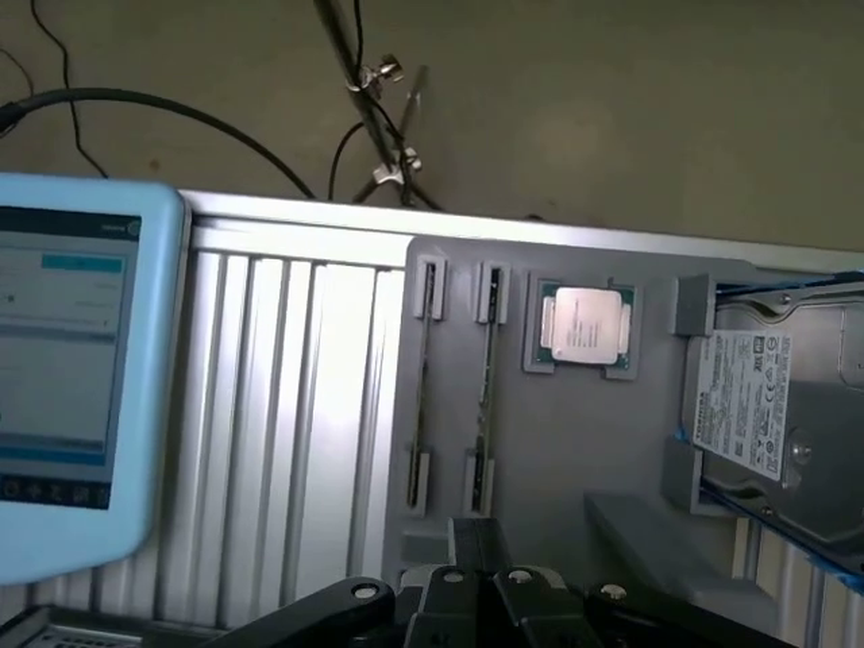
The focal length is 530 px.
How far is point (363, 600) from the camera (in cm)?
9.6
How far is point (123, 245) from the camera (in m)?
0.295
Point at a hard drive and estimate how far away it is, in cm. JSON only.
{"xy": [780, 435], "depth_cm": 21.5}
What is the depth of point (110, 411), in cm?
29.1
